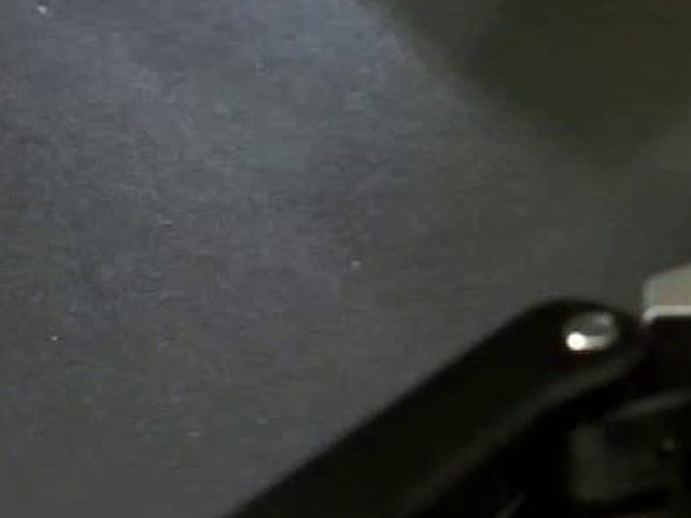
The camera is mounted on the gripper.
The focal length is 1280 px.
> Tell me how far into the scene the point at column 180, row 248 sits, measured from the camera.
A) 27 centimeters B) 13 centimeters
A
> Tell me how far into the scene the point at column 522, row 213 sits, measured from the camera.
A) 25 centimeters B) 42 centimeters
A
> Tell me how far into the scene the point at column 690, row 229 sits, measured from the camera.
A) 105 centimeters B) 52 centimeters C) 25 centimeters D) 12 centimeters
C
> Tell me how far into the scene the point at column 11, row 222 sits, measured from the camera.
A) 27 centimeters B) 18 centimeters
A
